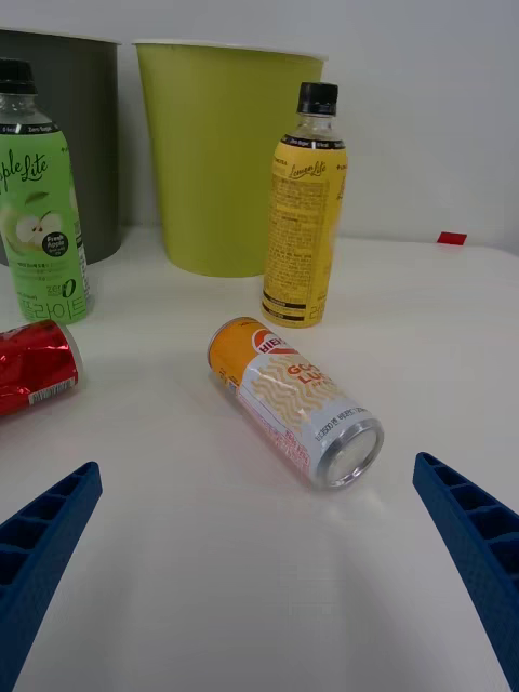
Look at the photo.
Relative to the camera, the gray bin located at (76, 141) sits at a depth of 17in.
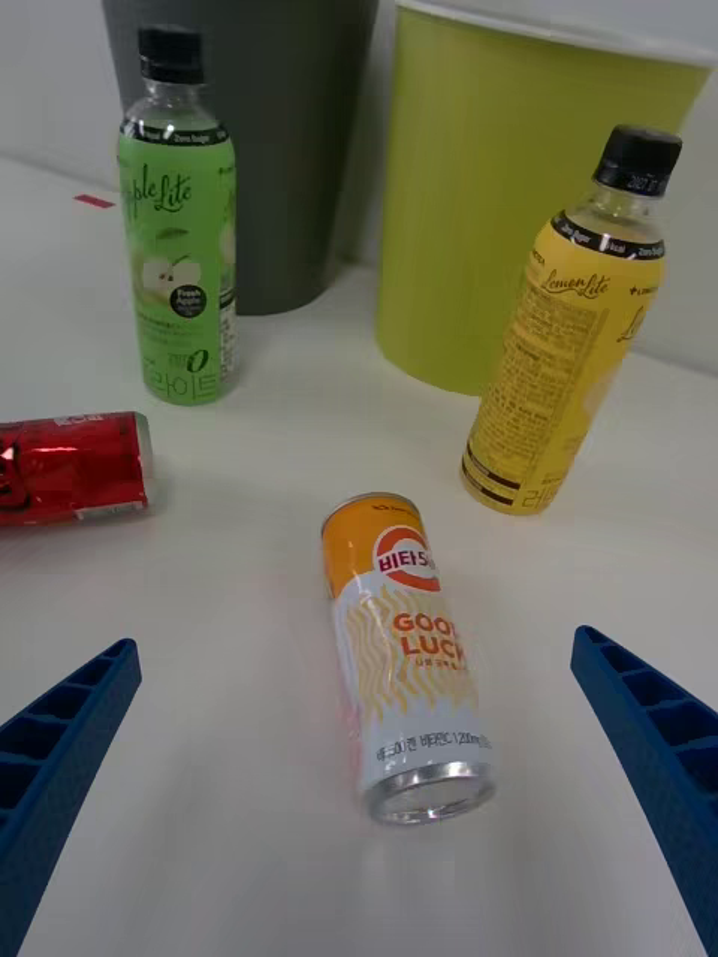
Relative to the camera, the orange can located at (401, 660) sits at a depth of 9in.
